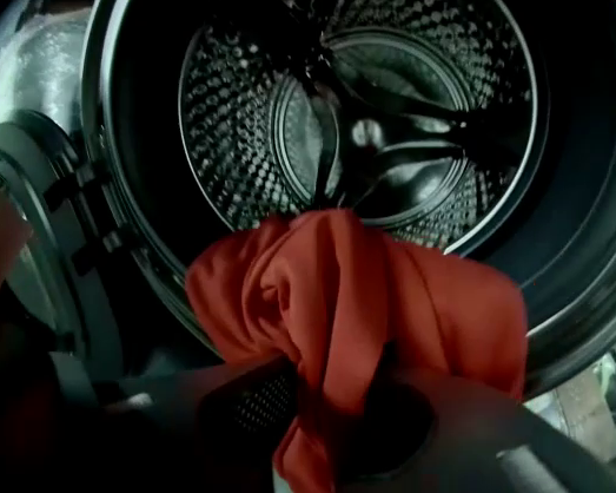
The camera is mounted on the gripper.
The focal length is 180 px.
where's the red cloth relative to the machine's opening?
The red cloth is at the lower part of the opening, in front of the drum.
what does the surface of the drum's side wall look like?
shiny metal with a dimpled, perforated pattern
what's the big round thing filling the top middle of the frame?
It's the metal drum of a front-loading washer or dryer.
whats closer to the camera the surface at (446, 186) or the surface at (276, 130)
surface at (446, 186)
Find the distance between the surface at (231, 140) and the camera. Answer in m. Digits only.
0.352
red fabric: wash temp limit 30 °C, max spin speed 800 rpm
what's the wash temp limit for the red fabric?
The wash temp limit for the red fabric is 30 °C.
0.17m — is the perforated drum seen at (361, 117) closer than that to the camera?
No.
